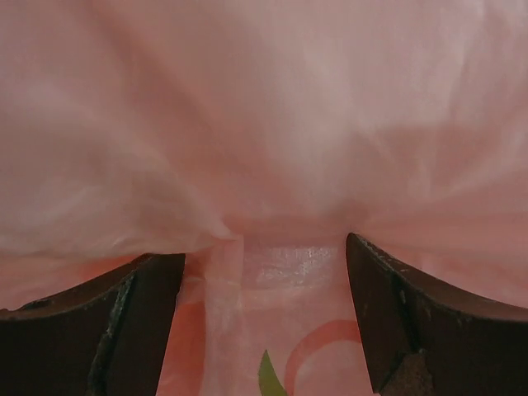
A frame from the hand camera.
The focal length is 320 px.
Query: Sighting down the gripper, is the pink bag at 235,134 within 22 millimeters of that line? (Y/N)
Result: N
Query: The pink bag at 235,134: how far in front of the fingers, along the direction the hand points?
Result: Roughly 1.7 centimeters ahead of the tips.
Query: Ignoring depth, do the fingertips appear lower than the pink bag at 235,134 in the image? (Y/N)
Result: Y.
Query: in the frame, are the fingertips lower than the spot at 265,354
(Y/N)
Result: N.
